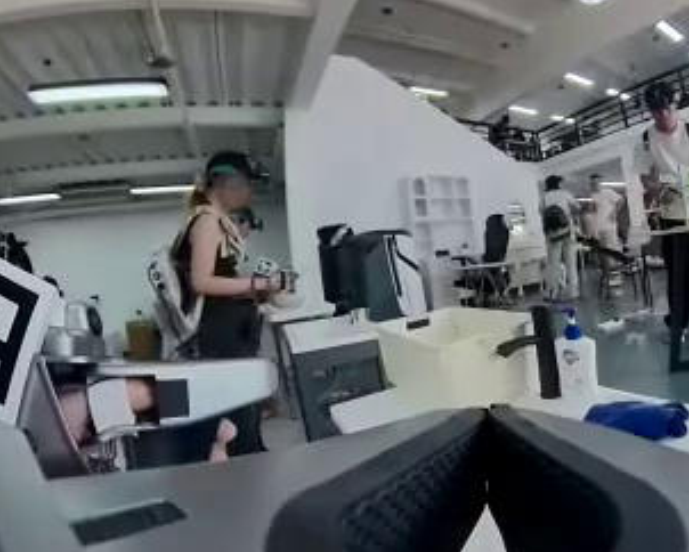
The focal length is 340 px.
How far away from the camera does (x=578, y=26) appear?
4740mm

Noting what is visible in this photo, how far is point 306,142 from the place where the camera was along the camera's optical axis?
3.38 metres

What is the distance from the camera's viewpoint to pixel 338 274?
125.59 inches

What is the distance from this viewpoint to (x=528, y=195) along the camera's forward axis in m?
4.90

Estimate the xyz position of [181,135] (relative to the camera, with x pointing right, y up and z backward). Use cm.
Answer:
(-207.4, 161.1, -422.0)

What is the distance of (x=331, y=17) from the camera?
1889 millimetres

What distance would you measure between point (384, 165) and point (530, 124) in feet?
18.92

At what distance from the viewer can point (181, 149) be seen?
4612 millimetres

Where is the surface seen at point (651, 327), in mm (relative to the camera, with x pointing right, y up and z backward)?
(2117, -445, -1799)

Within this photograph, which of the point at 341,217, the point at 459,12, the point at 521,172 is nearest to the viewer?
the point at 341,217

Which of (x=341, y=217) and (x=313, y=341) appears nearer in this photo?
(x=313, y=341)

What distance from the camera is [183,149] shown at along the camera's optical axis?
464.1 cm

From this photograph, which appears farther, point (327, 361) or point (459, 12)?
point (459, 12)

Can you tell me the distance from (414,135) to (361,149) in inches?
31.76

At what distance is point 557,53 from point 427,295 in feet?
20.11

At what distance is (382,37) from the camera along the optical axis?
656.7 cm

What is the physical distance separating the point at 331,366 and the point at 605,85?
839.7 cm

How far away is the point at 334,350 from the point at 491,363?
96.3 centimetres

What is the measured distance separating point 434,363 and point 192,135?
4.08 m

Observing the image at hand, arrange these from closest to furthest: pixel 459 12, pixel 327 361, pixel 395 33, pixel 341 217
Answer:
pixel 327 361 < pixel 341 217 < pixel 459 12 < pixel 395 33

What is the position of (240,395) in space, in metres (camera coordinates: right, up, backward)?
(-0.060, -0.065, -0.201)

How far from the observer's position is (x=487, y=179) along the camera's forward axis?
4660 mm

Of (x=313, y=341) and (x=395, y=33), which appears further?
(x=395, y=33)
